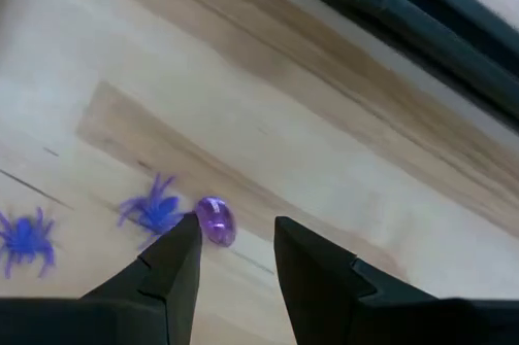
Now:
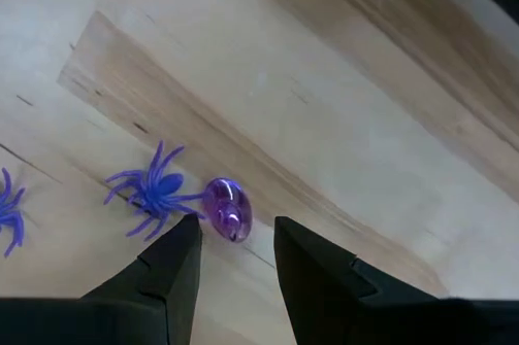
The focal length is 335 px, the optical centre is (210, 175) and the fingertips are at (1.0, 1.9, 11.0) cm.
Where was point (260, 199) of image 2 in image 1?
[240, 210]
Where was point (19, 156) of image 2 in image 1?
[48, 195]
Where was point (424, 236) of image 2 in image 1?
[373, 226]
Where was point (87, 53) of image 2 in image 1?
[96, 110]
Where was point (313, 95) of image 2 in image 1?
[270, 127]
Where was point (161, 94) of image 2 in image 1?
[157, 137]
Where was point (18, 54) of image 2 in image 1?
[43, 116]
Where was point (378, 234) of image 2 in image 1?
[336, 228]
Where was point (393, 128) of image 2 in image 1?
[335, 145]
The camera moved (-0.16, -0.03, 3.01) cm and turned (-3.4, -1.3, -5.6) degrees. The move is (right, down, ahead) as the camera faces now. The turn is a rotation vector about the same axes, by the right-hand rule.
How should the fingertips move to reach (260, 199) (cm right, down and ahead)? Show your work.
In image 1: (240, 210)
Lens distortion: small
With the camera's turn undone = (240, 210) rotated by (3.4, 1.3, 5.6) degrees = (245, 193)
Shift in x = 245 - 260 = -15 px
Pixels from centre = 245 - 210 = 35 px
Depth = (focal length * move right - pixels from centre * move ahead) / shift = (335 * (-0.16) - 35 * 3.01) / (-15) = (-53.6 - 105.35) / (-15) = -158.95 / (-15) = 10.6 cm
Right of the camera = (x - centre x) * depth / focal length = (260 - 210) * 10.6 / 335 = 1.6 cm
Down from the camera = (y - centre y) * depth / focal length = (199 - 175) * 10.6 / 335 = 0.8 cm
From the fingertips = (right, down, depth) - fingertips = (1.6, 0.8, 10.6) - (1.0, 1.9, 11.0) = (0.6, -1.1, -0.4) cm
Between the fingers? maybe
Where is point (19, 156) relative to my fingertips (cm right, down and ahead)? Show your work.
In image 1: (48, 195)
Lens distortion: small
With the camera's turn undone = (48, 195) rotated by (3.4, 1.3, 5.6) degrees = (57, 160)
Shift in x = 57 - 19 = 38 px
Pixels from centre = 57 - 210 = -153 px
Depth = (focal length * move right - pixels from centre * move ahead) / shift = (335 * (-0.16) - (-153) * 3.01) / 38 = (-53.6 - (-460.53)) / 38 = 406.93 / 38 = 10.7 cm
Right of the camera = (x - centre x) * depth / focal length = (19 - 210) * 10.7 / 335 = -6.1 cm
Down from the camera = (y - centre y) * depth / focal length = (156 - 175) * 10.7 / 335 = -0.6 cm
From the fingertips = (right, down, depth) - fingertips = (-6.1, -0.6, 10.7) - (1.0, 1.9, 11.0) = (-7.1, -2.5, -0.3) cm
Between the fingers? no
